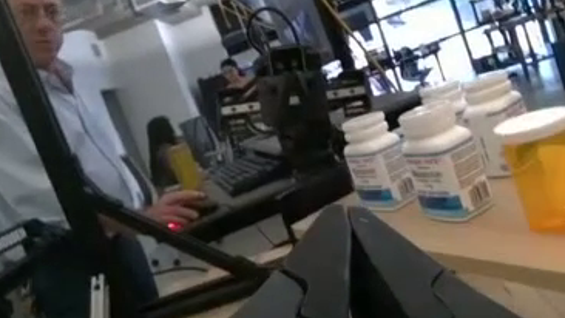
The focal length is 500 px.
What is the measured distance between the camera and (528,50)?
416.5 cm

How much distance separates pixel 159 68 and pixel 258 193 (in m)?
3.949

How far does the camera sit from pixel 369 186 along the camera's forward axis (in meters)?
0.438

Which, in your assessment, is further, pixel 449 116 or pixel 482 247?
pixel 449 116

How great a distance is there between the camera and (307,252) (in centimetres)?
8.1

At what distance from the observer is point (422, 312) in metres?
0.062

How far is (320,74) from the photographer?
2.024 ft

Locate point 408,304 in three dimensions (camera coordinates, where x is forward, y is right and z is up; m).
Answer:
(0.065, 0.016, -0.019)

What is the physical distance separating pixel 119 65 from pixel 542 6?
3.656m

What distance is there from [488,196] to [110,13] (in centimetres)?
450.9

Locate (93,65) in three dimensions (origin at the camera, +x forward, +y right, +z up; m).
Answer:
(4.342, -1.624, 0.808)

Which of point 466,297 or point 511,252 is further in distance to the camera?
point 511,252

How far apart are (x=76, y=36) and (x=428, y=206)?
4516 mm

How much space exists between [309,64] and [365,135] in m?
0.230

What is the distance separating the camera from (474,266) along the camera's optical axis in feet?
0.957

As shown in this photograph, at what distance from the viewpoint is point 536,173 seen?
27.5 cm

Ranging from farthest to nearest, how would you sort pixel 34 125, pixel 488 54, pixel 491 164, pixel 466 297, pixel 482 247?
1. pixel 488 54
2. pixel 34 125
3. pixel 491 164
4. pixel 482 247
5. pixel 466 297

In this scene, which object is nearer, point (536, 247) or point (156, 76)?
point (536, 247)

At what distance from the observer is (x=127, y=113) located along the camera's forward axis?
4381mm

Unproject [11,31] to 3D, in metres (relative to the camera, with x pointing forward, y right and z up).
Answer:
(0.635, -0.341, 0.161)

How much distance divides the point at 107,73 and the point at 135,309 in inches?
153.41

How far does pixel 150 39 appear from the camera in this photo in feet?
14.415

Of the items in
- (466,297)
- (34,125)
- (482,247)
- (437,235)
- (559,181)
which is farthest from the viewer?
(34,125)
